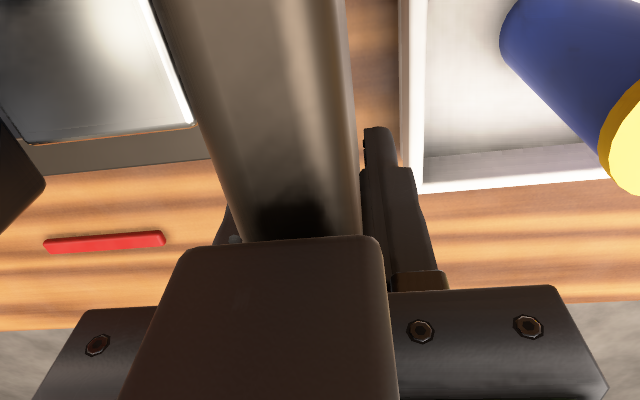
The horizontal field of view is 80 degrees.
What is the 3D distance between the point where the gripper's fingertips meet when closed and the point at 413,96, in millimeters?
96

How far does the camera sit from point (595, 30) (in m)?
0.164

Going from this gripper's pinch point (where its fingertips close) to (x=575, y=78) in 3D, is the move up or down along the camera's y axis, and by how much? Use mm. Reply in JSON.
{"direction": "up", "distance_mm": 36}

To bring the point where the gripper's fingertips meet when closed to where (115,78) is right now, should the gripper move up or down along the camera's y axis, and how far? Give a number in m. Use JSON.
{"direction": "up", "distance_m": 0.041}

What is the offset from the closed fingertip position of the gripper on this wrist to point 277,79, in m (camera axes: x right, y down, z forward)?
(-0.009, -0.001, -0.105)

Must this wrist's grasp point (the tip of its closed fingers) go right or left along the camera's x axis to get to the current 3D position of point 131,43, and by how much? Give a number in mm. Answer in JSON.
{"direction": "left", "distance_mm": 86}

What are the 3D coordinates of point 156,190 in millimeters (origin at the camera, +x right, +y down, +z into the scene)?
(-151, -9, 354)

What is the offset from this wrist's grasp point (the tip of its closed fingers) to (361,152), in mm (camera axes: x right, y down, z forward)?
(31, -24, 162)

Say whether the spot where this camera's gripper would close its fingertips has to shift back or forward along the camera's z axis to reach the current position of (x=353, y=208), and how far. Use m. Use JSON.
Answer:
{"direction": "back", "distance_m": 0.085}

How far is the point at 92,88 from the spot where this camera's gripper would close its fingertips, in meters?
0.120

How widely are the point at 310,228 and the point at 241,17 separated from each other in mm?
36

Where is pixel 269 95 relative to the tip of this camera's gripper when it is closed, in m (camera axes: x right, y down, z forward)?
(-0.010, 0.001, -0.104)

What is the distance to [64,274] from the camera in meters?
0.436

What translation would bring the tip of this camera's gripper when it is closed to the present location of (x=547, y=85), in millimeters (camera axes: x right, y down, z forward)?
(108, -40, 29)

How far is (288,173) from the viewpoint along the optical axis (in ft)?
0.203

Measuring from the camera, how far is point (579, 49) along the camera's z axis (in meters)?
0.166

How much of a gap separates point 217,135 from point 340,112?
19mm

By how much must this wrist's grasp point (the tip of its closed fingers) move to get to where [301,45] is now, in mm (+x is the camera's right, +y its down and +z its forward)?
(-6, -4, -107)

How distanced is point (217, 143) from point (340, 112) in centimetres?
2.0

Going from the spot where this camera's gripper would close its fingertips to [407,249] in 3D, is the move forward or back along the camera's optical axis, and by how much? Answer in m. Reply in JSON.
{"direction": "back", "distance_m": 0.063}
